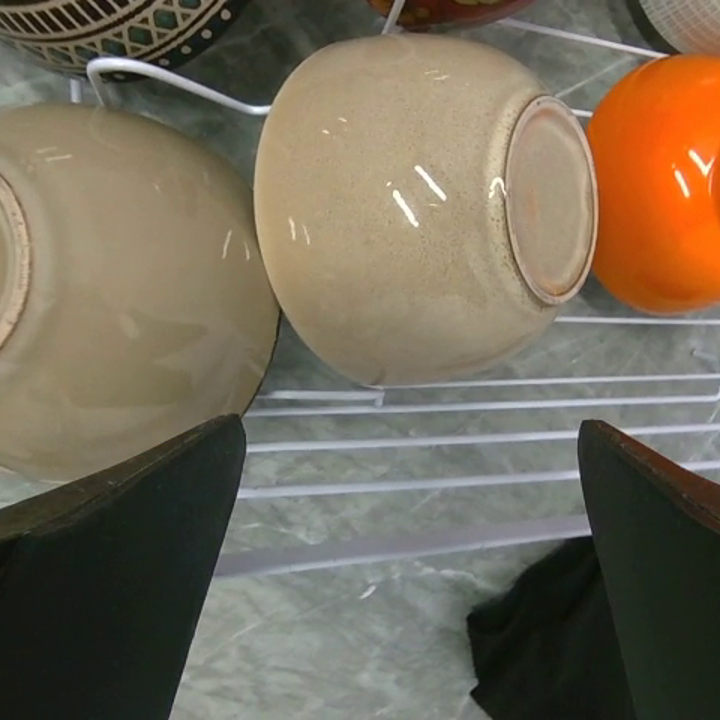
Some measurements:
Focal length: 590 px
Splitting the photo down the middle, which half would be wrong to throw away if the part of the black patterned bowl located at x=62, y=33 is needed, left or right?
left
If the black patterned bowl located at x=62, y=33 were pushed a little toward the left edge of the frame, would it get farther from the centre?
yes
